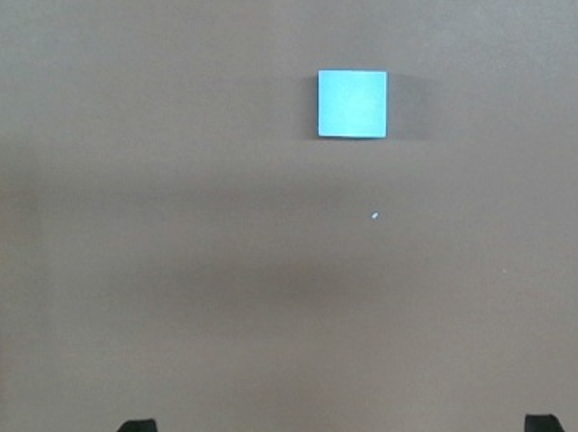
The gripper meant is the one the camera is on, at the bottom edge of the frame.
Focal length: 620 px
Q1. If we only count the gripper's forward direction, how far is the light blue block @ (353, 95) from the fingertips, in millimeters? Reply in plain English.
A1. The light blue block @ (353, 95): 405 mm.

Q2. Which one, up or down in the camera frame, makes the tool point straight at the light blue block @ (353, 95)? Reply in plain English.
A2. In the picture, up.

